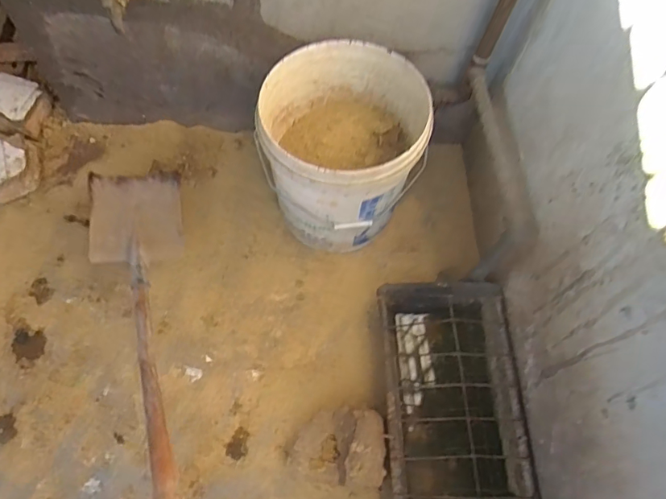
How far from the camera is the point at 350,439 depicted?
82.8cm

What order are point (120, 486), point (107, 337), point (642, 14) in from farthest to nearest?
1. point (107, 337)
2. point (120, 486)
3. point (642, 14)

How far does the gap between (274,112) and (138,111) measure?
426mm

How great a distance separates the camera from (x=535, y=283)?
0.877 metres

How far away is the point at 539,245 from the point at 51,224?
1.032 meters

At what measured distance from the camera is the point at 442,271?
1.111m

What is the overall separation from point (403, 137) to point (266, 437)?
0.650 m

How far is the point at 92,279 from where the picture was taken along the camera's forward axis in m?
1.037

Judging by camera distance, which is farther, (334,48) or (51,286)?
(51,286)

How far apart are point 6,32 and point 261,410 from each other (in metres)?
1.118

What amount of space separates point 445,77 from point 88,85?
0.809 meters

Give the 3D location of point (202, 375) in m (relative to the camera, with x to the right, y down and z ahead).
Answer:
(-0.263, 0.253, 0.962)

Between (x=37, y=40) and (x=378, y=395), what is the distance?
996 mm

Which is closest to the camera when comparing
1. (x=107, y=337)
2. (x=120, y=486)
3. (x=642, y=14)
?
(x=642, y=14)

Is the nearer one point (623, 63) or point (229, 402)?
point (623, 63)

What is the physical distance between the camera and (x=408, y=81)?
2.990 feet

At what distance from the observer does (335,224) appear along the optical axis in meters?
0.949

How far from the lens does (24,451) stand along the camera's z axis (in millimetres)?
882

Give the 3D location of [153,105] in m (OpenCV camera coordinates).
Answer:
(-0.429, -0.345, 1.136)

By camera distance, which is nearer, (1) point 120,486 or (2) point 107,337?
(1) point 120,486

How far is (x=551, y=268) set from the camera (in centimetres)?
82.0

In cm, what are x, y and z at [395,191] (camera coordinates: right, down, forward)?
(11.7, -11.0, 93.3)

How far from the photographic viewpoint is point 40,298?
101.3cm
